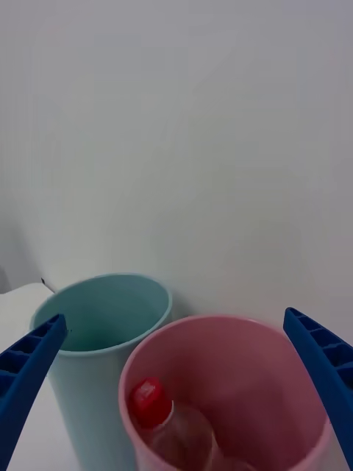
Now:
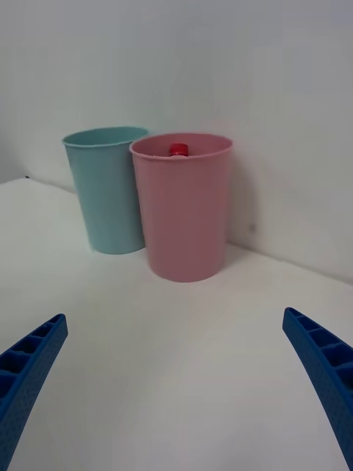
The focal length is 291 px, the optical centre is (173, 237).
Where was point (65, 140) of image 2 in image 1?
[43, 312]
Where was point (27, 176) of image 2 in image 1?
[43, 280]
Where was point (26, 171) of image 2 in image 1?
[41, 272]
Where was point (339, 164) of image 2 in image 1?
out of view
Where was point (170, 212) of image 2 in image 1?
out of view
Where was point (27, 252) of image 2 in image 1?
out of view
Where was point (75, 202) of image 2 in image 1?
hidden
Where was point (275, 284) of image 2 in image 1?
out of view
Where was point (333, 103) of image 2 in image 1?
out of view
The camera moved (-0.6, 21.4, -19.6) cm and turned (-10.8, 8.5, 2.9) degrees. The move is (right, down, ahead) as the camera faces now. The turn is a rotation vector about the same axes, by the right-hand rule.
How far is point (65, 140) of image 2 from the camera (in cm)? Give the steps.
Match in image 1: (43, 312)
Lens distortion: small
Corrected for the turn = (43, 312) rotated by (10.8, -8.5, -2.9) degrees = (-4, 267)
Shift in y = 267 - 140 = 127 px
Pixels from centre = 267 - 237 = 30 px
Depth = (focal length * move down - pixels from centre * move ahead) / shift = (291 * 21.4 - 30 * (-19.6)) / 127 = (6227.4 - (-588)) / 127 = 6815.4 / 127 = 53.7 cm
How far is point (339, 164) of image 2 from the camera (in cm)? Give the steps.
Match in image 1: out of view, so can't triangulate
Estimated depth: about 41.8 cm
